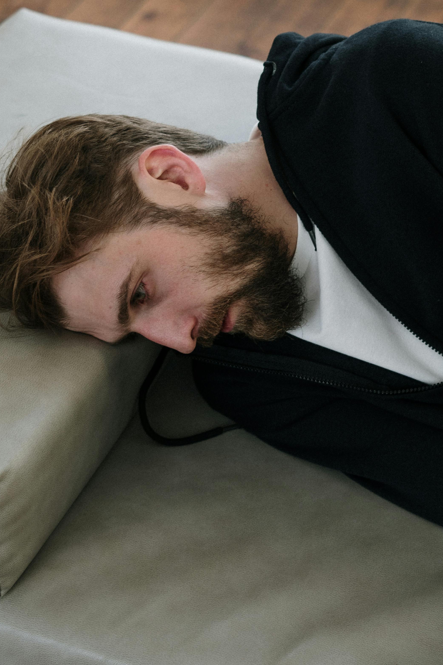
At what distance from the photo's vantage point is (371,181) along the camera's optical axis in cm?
125

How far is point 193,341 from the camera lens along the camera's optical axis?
4.15 ft

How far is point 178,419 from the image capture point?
1379mm

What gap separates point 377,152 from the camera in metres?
1.24

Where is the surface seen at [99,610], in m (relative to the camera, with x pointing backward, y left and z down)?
(-1.13, 0.12, 0.27)

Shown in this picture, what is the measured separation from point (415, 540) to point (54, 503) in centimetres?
38

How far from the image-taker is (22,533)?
1118mm

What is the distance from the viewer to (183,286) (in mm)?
1271

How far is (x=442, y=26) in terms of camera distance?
1.29 meters

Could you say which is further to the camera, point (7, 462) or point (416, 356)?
point (416, 356)

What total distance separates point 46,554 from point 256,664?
0.25 m

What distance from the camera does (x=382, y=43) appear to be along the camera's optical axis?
1.26 meters

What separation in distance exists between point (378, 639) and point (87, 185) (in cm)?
58

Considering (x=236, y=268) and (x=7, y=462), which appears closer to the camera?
(x=7, y=462)

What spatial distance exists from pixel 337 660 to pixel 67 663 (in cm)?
26

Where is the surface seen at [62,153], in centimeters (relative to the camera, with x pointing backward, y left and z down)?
(-131, 18, -21)

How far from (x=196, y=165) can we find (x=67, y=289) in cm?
22

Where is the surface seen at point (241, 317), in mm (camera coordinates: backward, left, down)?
(-1290, -22, -17)

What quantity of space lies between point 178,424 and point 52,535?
0.74ft

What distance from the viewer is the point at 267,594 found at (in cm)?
116

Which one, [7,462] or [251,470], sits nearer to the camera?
[7,462]
